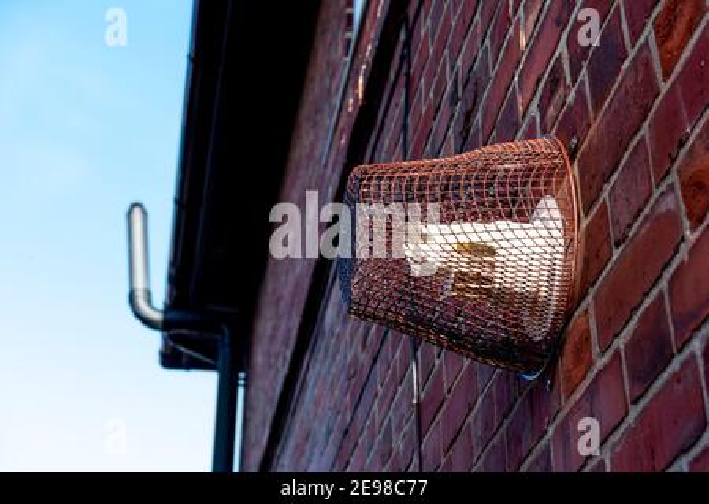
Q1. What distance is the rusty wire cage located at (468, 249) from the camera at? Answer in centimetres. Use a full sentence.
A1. The depth of the rusty wire cage located at (468, 249) is 179 cm.

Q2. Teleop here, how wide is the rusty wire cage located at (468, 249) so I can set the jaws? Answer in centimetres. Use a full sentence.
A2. The rusty wire cage located at (468, 249) has a width of 24 cm.

